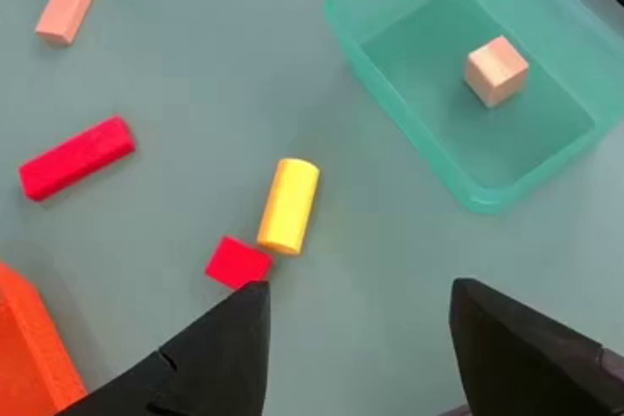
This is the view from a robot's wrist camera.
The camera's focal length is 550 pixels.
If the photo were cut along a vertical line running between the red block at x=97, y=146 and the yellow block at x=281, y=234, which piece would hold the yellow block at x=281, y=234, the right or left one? Right
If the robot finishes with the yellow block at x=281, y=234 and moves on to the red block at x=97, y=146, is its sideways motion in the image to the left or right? Left
